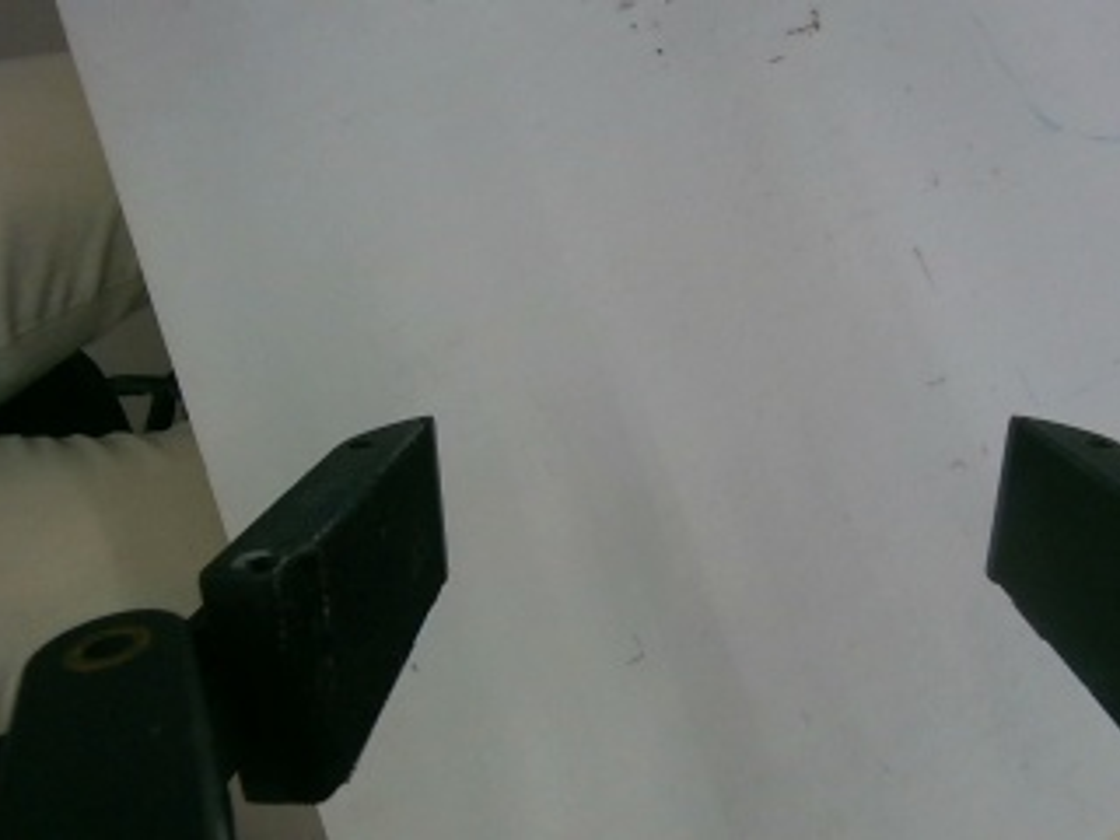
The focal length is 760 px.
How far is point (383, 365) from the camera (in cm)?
24.0
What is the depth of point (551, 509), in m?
0.233
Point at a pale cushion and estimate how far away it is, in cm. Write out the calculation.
Position in the image: (26, 271)
Opposite edges: (28, 61), (28, 379)
Size in pixels = 379 − 61 = 318 px
Real size ≈ 17.6 cm
Distance from the camera = focal length × real size ÷ size in pixels = 760 × 17.6 ÷ 318 = 42.1 cm
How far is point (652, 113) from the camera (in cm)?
26.1
